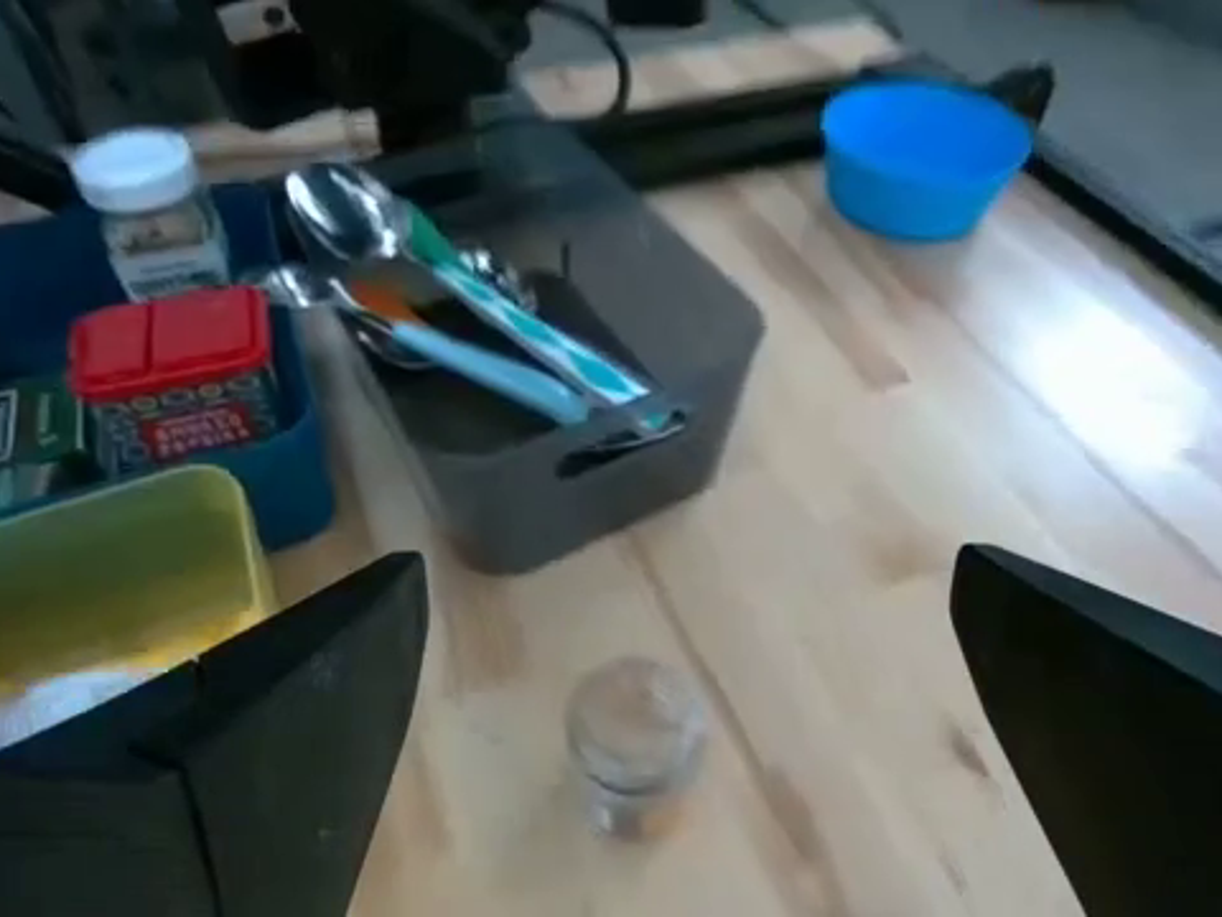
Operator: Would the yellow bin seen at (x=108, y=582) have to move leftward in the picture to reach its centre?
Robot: no
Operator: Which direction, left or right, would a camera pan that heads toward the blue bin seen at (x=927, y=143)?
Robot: right
